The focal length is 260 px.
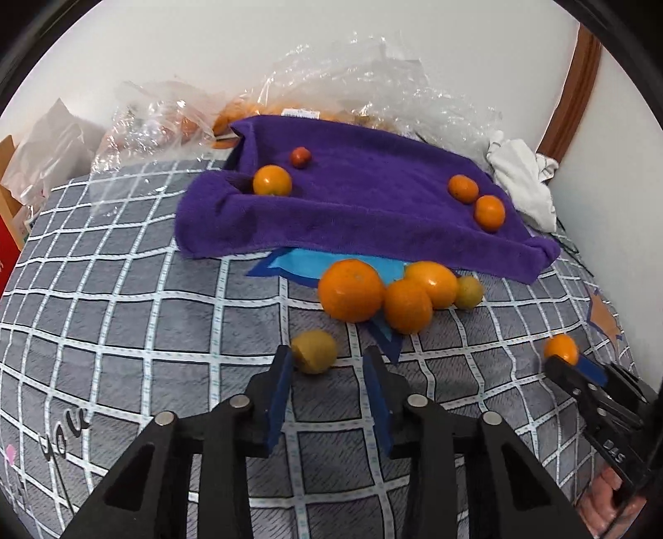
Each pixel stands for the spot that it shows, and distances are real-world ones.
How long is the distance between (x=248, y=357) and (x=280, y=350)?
30 millimetres

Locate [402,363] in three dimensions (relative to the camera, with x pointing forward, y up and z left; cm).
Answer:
(14.7, -4.6, -4.6)

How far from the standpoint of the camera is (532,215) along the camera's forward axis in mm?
290

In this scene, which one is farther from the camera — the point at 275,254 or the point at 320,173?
the point at 320,173

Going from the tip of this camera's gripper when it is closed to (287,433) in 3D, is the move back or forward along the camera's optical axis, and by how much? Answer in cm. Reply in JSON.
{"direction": "back", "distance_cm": 2.1}

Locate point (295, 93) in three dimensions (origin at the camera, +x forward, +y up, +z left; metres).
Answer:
(0.309, 0.301, 0.050)

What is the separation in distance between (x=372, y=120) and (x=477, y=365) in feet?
1.199

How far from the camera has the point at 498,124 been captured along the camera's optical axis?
403 mm

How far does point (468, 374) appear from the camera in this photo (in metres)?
0.147

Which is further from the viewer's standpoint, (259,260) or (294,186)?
(294,186)

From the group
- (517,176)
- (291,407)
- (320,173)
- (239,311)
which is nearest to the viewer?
(291,407)

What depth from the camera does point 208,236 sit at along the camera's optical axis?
154 mm

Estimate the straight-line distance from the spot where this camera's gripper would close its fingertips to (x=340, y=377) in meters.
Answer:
0.017

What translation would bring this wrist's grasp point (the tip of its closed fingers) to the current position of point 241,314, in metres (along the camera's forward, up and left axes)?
(0.016, 0.019, 0.051)

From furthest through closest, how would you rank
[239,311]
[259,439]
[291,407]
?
1. [239,311]
2. [291,407]
3. [259,439]

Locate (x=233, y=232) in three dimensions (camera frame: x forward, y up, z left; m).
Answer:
(0.160, 0.037, 0.063)

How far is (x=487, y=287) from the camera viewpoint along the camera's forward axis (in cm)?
20.2

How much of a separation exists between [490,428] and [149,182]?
0.319 meters

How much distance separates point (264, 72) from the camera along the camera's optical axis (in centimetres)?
28.1

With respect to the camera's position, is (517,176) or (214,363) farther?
(517,176)

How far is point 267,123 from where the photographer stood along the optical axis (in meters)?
0.267

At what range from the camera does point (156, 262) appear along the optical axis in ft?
0.502

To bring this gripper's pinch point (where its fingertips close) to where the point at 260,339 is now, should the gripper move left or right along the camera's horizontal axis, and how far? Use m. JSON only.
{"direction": "left", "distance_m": 0.038}

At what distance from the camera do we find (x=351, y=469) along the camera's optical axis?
10.3 centimetres

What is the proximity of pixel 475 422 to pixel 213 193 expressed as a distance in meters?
0.183

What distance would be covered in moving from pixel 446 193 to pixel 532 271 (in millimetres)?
145

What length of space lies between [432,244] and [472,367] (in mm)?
99
